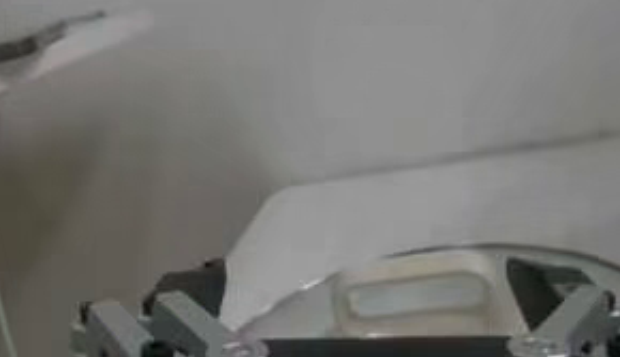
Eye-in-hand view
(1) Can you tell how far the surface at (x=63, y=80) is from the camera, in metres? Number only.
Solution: 0.76
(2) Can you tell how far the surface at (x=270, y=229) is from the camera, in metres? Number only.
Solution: 0.64
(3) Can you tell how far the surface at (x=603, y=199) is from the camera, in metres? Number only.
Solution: 0.53
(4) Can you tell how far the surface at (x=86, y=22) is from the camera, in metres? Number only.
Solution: 0.60
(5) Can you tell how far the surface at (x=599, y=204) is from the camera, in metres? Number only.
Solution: 0.53
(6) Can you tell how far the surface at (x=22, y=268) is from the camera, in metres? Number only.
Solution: 0.87
